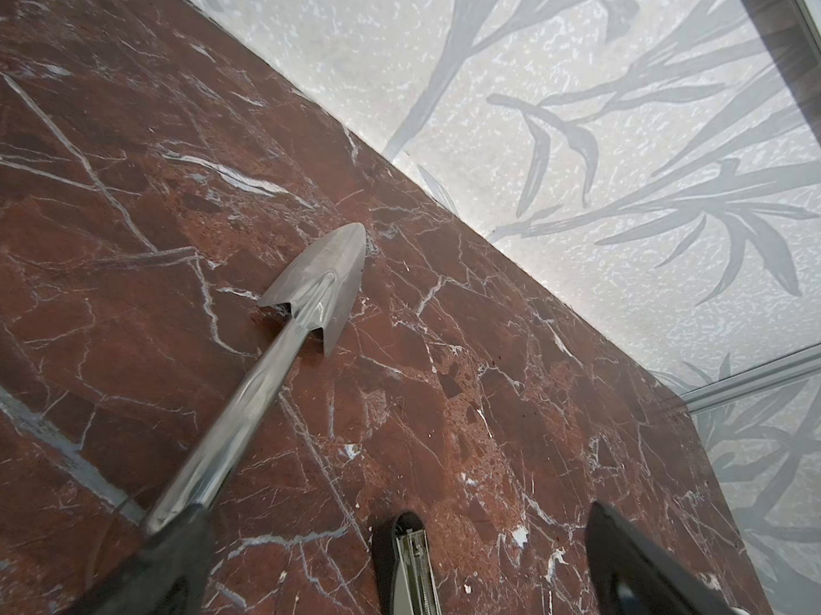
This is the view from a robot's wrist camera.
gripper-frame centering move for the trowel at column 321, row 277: 5.5 centimetres left and 2.2 centimetres down.
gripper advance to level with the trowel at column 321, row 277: 20.7 centimetres.
